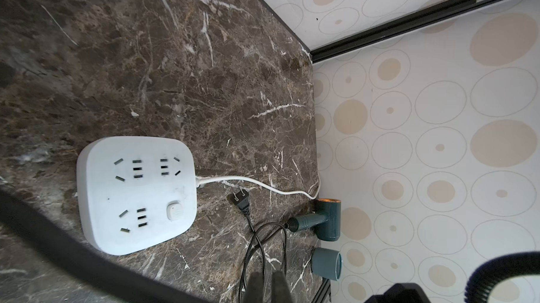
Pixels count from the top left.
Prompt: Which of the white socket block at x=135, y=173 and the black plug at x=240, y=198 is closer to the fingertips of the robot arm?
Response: white socket block

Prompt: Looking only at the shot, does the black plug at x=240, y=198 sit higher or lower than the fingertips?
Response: higher

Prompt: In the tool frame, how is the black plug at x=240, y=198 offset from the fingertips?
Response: left by 3.8 cm, then down by 9.5 cm, then forward by 20.4 cm

